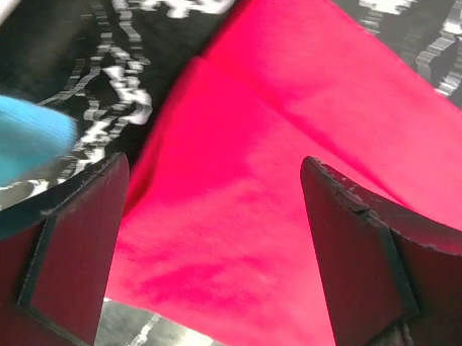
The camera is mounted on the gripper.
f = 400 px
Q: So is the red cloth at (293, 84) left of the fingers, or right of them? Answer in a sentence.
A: In the photo, the red cloth at (293, 84) is found to the right of the gripper.
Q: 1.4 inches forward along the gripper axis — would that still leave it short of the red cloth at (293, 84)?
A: yep
